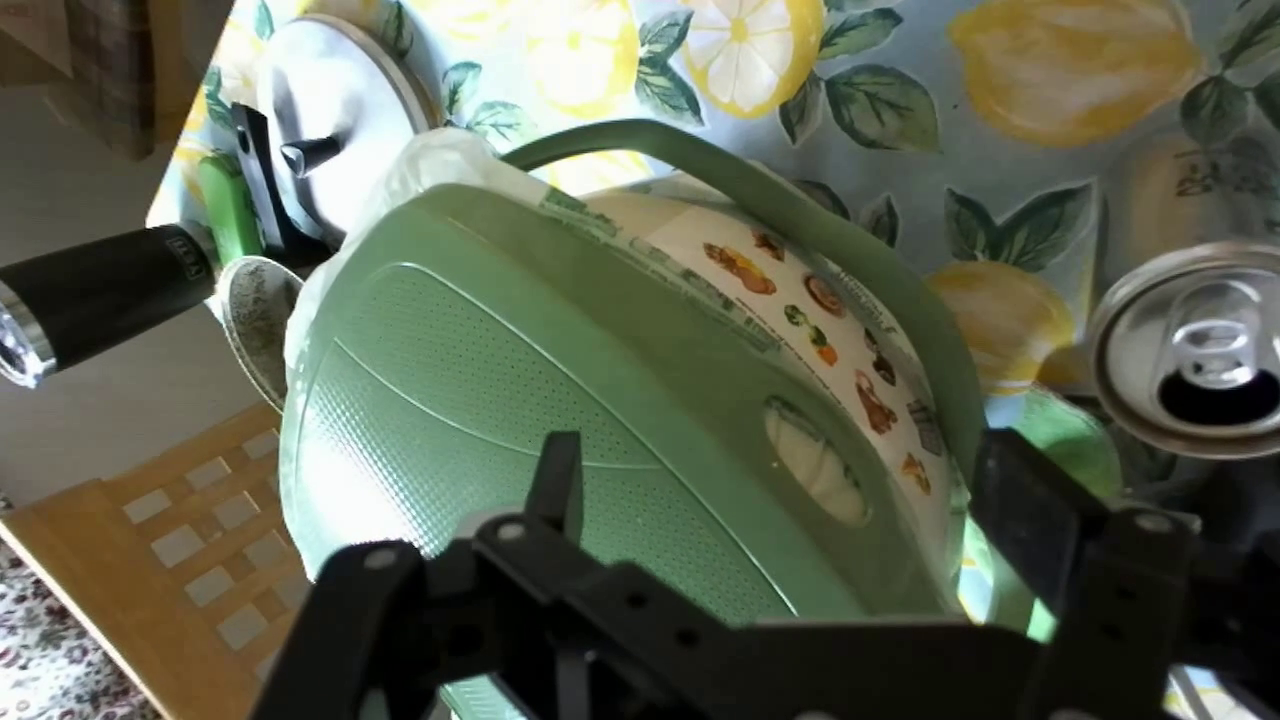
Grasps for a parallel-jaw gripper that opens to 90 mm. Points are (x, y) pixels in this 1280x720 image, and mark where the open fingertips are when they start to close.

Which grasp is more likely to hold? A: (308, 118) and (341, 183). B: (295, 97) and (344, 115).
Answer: A

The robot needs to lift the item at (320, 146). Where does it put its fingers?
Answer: [[318, 107], [326, 192]]

